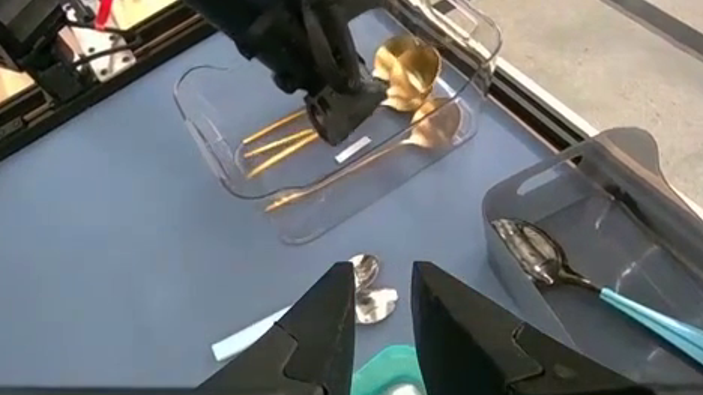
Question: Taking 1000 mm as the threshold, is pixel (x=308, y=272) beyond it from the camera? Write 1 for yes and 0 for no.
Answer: 0

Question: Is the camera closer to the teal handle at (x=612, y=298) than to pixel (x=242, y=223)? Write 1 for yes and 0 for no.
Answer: 1

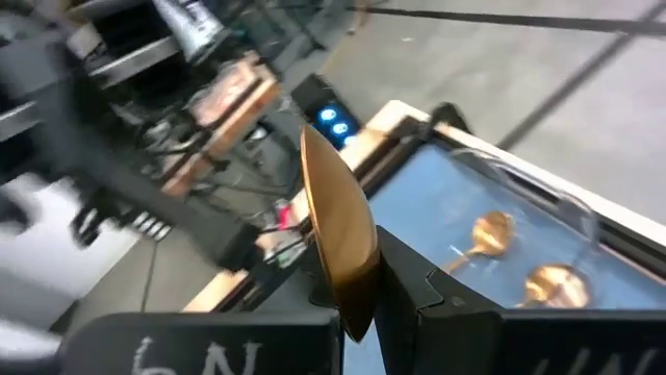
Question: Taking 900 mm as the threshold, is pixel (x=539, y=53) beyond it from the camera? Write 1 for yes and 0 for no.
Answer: 1

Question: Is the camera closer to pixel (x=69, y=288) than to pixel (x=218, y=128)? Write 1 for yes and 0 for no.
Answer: 0

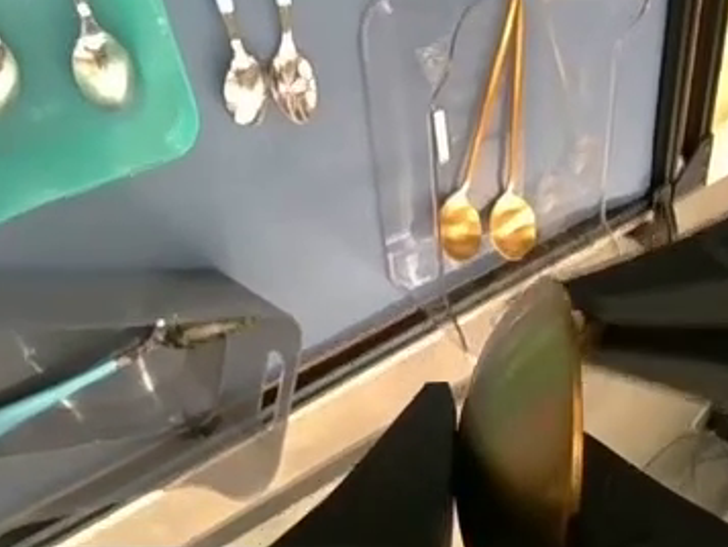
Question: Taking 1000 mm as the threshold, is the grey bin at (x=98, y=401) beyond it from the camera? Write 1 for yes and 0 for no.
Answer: 0

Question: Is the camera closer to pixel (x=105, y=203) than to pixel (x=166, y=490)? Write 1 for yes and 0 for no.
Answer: 1

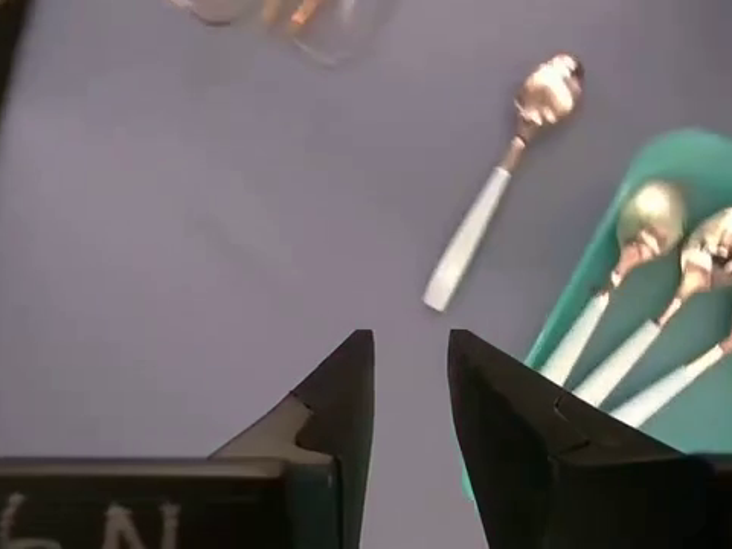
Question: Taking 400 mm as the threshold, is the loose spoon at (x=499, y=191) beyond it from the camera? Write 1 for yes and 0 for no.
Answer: 0

